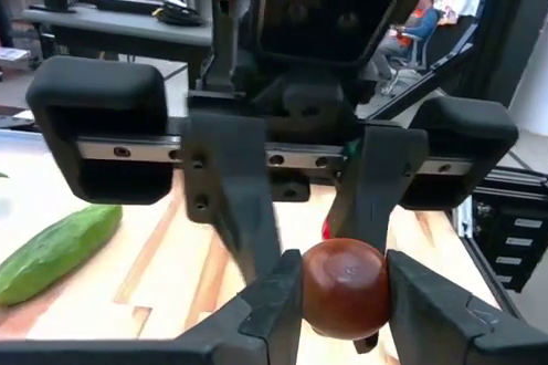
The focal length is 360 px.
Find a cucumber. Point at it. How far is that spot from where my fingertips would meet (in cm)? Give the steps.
Where the fingertips would meet: at (344, 265), depth ~ 11.0 cm
Cucumber: at (66, 243), depth ~ 34.5 cm
Ahead = object depth - fingertip depth = 34.5 - 11.0 = 23.5 cm
Right of the fingertips ~ -24.8 cm
Down from the fingertips ~ 2.1 cm
Straight-line distance = sqrt(ahead**2 + right**2 + down**2) = sqrt(23.5**2 + (-24.8)**2 + 2.1**2) = 34.2 cm
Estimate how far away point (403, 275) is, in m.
0.086
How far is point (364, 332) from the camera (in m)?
0.098
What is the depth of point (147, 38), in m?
0.809
